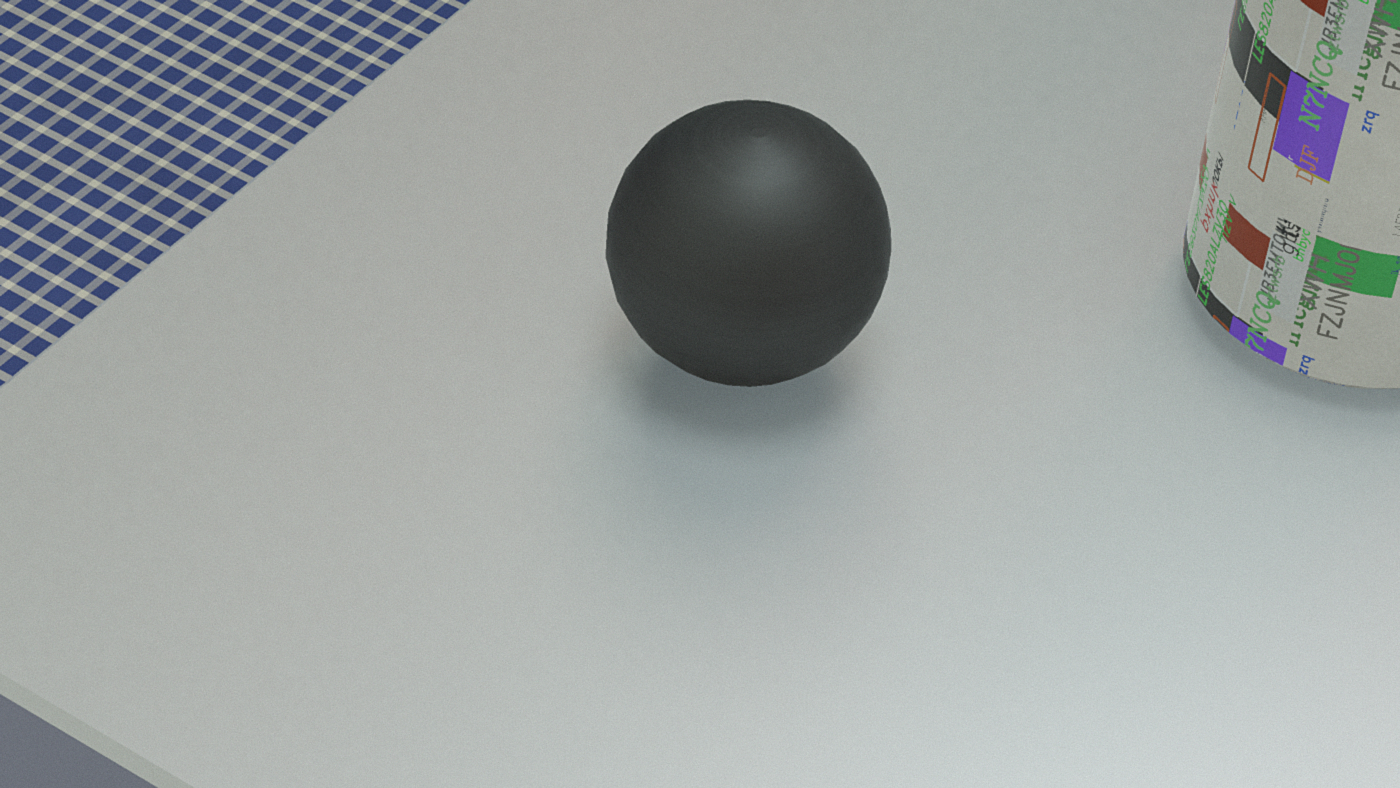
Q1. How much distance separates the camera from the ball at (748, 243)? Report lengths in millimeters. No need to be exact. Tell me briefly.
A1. 519 mm, roughly.

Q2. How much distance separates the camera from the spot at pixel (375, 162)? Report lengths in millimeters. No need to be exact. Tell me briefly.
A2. 589 mm, roughly.

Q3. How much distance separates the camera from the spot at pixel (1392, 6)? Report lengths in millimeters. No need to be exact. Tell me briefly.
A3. 500 mm, roughly.

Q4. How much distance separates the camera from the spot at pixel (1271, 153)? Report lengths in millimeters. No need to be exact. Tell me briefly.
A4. 532 mm, roughly.

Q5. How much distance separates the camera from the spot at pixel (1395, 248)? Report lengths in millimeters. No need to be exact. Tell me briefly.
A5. 531 mm, roughly.

